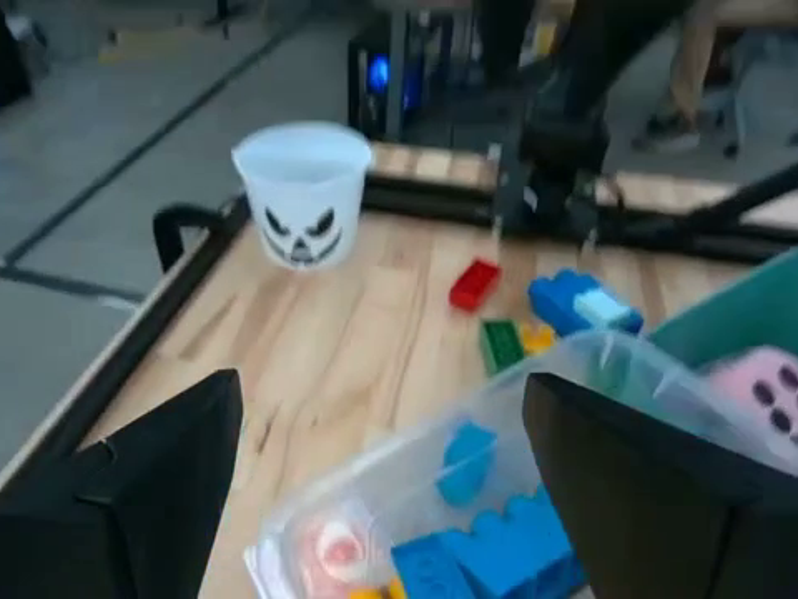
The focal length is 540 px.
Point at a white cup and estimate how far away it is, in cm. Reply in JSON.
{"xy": [301, 197], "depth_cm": 54.7}
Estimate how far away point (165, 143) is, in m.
2.76
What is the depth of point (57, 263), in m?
2.04
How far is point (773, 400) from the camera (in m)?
0.35
